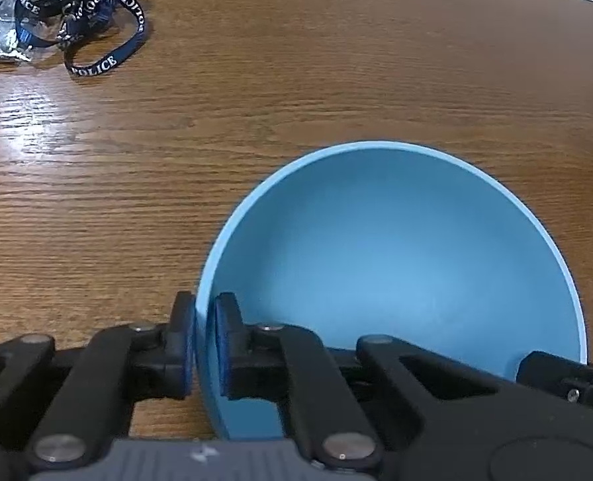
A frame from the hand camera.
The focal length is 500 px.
**Question:** Please tell me the depth of the surface at <139, 198> as seen from the camera. Measure in millimetres.
**Answer:** 248 mm

**Question:** Calculate the distance from the surface at <87, 180> to the surface at <580, 348>. Measure in millimetres.
**Answer:** 247 mm

**Question:** depth of the surface at <580, 348>
Measure in millimetres.
**Answer:** 164 mm

**Question:** I want the depth gap: how far behind the surface at <87, 180> is the surface at <477, 53> in millimetres?
**Answer:** 121 mm

**Question:** Between the surface at <375, 71> and the surface at <370, 199>, which is further from where the shot was taken?
**Answer:** The surface at <375, 71>

